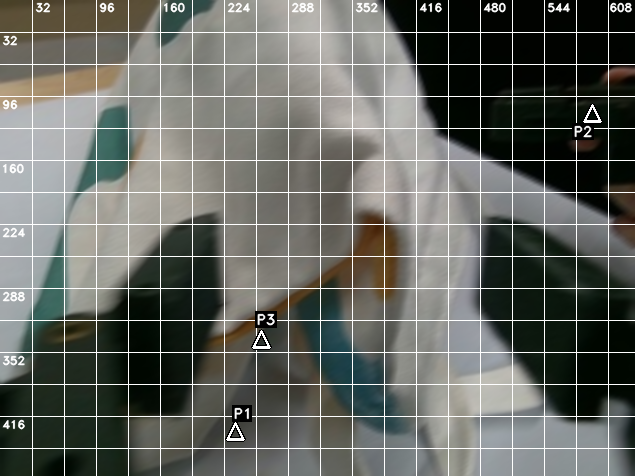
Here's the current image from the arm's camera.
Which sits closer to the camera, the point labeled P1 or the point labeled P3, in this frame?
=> The point labeled P1
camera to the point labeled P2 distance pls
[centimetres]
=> 24.4 cm
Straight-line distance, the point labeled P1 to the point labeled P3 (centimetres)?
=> 4.9 cm
